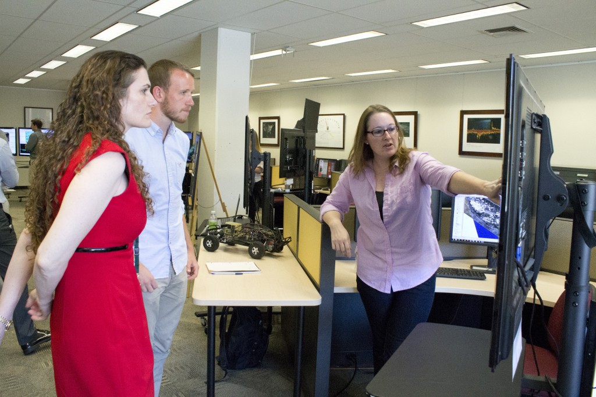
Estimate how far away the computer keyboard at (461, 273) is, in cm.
255.1
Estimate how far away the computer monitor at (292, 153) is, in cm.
355.1
